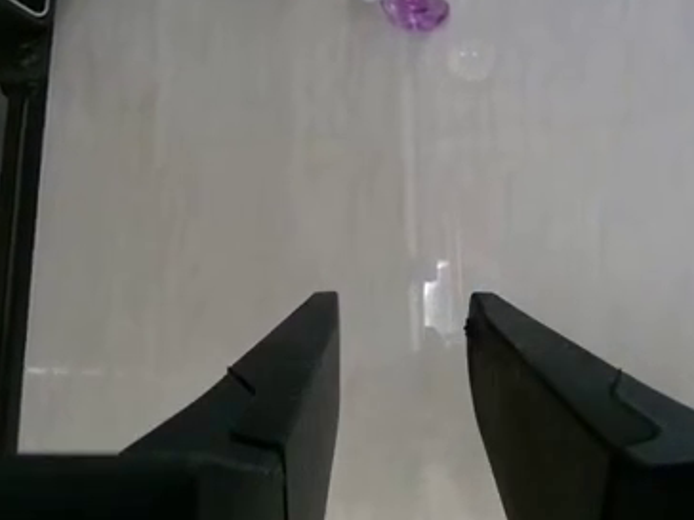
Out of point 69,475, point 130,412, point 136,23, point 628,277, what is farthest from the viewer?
point 136,23

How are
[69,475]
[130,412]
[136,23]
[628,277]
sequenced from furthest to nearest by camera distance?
[136,23] → [130,412] → [628,277] → [69,475]

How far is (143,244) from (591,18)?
6.81 inches

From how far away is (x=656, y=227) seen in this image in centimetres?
18.5

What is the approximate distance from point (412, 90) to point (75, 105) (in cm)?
13.2

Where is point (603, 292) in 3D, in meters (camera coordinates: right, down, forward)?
(0.078, 0.010, 0.186)

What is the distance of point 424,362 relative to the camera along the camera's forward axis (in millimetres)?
196

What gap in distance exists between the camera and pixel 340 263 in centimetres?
20.7

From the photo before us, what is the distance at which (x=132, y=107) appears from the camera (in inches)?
9.17

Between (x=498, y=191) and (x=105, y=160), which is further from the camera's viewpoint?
(x=105, y=160)

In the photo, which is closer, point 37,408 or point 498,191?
point 498,191

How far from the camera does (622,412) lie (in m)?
0.067

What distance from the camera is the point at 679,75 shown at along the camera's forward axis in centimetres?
18.9

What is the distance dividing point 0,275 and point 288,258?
114 mm

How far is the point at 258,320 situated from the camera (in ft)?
0.690

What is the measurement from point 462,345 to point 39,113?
18.4 centimetres

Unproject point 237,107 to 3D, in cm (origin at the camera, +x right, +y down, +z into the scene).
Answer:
(-4.0, -5.6, 22.3)

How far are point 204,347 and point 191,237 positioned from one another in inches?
1.53

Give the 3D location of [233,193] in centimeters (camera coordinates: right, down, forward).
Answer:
(-4.0, -2.4, 21.9)

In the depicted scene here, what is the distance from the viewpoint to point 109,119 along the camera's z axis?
235mm

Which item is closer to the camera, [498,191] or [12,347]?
[498,191]

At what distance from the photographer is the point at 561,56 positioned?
7.80 inches

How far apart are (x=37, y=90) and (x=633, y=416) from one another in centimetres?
24.8
